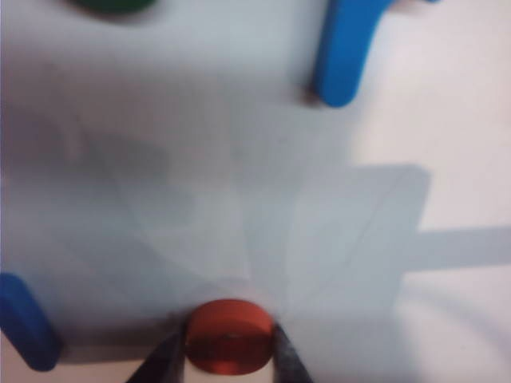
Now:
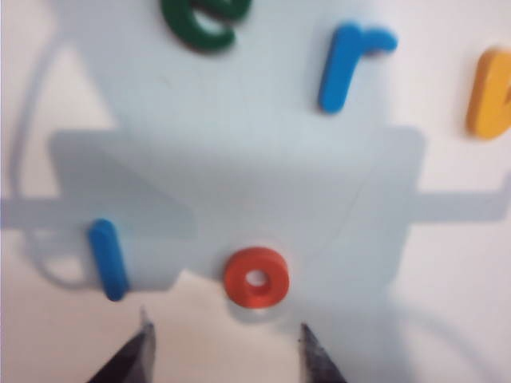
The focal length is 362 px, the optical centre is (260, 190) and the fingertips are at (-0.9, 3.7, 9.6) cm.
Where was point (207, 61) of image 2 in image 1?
[122, 29]
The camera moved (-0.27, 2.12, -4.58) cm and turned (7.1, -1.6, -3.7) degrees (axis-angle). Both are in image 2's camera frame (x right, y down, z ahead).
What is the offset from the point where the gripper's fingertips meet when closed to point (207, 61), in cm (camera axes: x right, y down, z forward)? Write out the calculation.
Match in image 1: (122, 29)
Lens distortion: small
Without the rotation = (122, 29) rotated by (-7.1, 1.6, 3.7) degrees = (148, 74)
Shift in x = 148 - 207 = -59 px
Pixels from centre = 148 - 260 = -112 px
Depth = (focal length * move right - pixels from centre * move ahead) / shift = (362 * (-0.27) - (-112) * (-4.58)) / (-59) = (-97.74 - 512.96) / (-59) = -610.7 / (-59) = 10.4 cm
Right of the camera = (x - centre x) * depth / focal length = (207 - 260) * 10.4 / 362 = -1.5 cm
Down from the camera = (y - centre y) * depth / focal length = (61 - 190) * 10.4 / 362 = -3.7 cm
From the fingertips = (right, down, depth) - fingertips = (-1.5, -3.7, 10.4) - (-0.9, 3.7, 9.6) = (-0.6, -7.4, 0.8) cm
Would the fingertips close on that exact spot? no
